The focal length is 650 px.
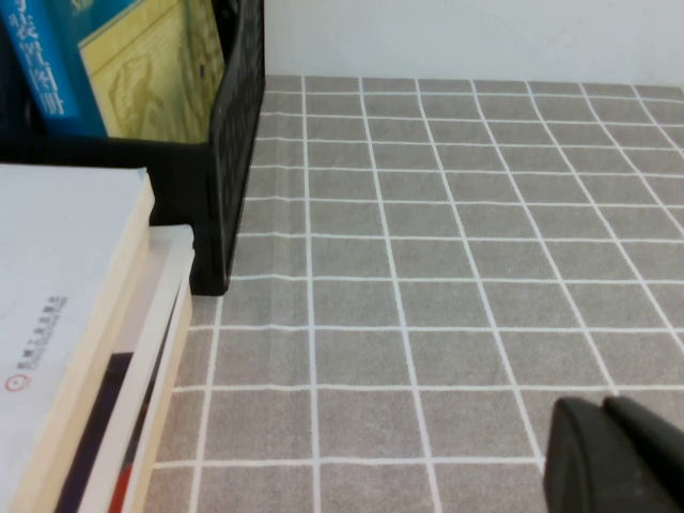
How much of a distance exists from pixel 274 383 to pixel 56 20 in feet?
0.618

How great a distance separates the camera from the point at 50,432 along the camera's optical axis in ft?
0.647

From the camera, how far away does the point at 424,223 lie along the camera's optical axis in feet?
1.392

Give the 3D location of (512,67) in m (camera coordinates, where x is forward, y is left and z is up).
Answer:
(0.581, -0.154, 0.181)

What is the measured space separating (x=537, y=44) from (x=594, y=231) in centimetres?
21.9

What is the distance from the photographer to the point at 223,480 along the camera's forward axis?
273 millimetres

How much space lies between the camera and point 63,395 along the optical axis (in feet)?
0.675

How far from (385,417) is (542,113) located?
1.163 feet

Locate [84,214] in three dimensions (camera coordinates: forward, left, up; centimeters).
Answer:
(26.5, 10.3, 2.3)

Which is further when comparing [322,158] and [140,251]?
[322,158]

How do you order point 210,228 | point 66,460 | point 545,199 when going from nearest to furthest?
point 66,460
point 210,228
point 545,199

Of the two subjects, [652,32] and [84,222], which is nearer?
[84,222]

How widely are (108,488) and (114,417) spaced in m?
0.028

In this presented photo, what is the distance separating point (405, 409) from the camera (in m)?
0.309

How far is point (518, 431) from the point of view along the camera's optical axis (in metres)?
0.306

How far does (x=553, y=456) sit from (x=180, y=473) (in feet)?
0.646

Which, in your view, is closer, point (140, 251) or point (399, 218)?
point (140, 251)

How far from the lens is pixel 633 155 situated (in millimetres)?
510

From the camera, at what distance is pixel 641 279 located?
0.398m

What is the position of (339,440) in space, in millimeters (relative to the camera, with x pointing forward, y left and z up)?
(293, 0, -77)

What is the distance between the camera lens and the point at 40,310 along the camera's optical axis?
22.5cm

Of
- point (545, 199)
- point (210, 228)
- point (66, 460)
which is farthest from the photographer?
point (545, 199)

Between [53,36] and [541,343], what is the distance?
0.914 ft
